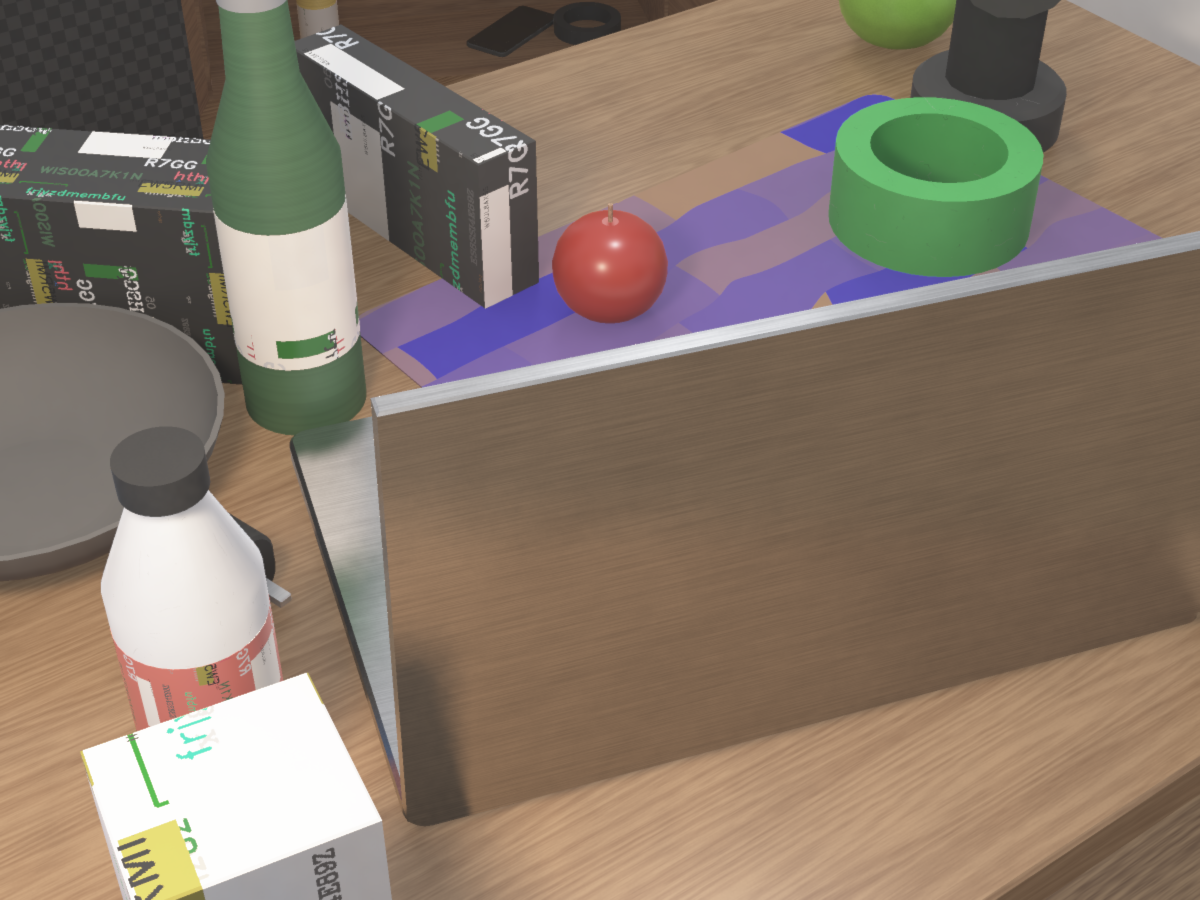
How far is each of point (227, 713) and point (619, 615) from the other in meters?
0.14

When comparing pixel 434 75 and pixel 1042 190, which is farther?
pixel 434 75

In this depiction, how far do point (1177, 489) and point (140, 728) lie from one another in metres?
0.40

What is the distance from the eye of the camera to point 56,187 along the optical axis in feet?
2.69

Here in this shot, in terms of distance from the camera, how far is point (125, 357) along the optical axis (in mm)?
843

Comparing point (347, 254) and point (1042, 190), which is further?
point (1042, 190)

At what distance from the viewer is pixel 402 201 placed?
3.071 feet

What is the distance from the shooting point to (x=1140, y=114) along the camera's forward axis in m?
1.08

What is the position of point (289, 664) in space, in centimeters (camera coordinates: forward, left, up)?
(72.3, 13.0, -9.0)

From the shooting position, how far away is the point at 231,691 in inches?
23.37

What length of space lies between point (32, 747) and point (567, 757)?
0.712 feet

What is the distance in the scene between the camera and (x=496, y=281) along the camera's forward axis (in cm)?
91.3

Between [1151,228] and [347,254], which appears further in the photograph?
[1151,228]

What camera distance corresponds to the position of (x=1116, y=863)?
1.52 m

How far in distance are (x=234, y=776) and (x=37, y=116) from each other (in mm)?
1551

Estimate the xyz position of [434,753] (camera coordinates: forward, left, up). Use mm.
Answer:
(622, 60, -110)

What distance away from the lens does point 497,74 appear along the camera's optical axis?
3.682 feet
